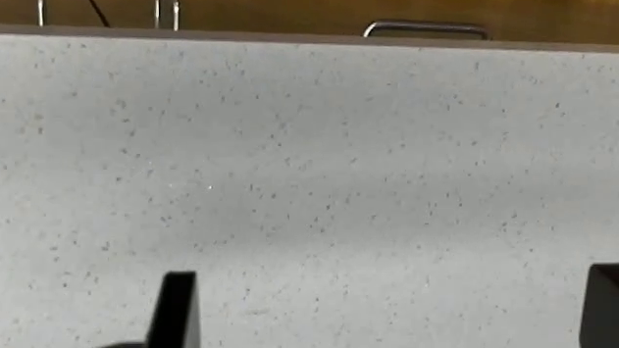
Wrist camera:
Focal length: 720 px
- How far does the camera sit from the spot at (x=552, y=10)? [cm] Format: JSON
- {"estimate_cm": 128.1}
- Where along the depth axis is the spot at (x=166, y=179), counting from the camera? [cm] Format: JSON
- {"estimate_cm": 37.9}
- Calculate the distance from the spot at (x=591, y=52) to the spot at (x=552, y=10). [cm] Format: JSON
- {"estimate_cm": 89.2}
- distance camera the spot at (x=495, y=206)
[cm] Format: JSON
- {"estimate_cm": 46.1}
